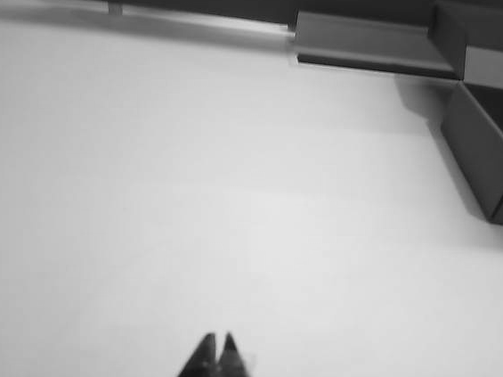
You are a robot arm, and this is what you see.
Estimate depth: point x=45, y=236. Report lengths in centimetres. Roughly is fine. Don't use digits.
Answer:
Twenty-nine centimetres.
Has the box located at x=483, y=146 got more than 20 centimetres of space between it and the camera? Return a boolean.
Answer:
True
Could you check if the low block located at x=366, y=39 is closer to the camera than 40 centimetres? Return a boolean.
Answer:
False
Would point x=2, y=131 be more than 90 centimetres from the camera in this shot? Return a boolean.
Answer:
False
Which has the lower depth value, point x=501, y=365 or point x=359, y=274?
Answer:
Point x=501, y=365.
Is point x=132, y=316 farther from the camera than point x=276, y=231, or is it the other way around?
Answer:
Point x=276, y=231.
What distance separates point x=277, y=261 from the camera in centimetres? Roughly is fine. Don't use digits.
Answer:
Twenty-nine centimetres.
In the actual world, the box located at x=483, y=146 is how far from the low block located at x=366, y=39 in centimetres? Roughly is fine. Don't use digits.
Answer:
Thirty-nine centimetres.
